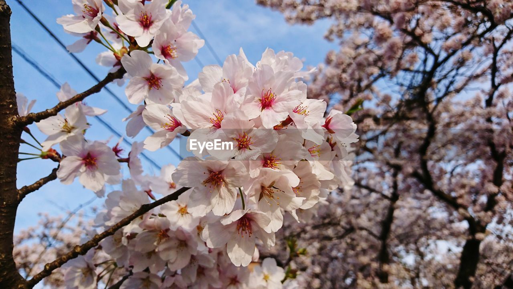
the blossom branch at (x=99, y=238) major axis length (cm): 10.5
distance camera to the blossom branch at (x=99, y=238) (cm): 22.0
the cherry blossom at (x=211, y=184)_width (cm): 3.4
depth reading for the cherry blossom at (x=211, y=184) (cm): 19.6
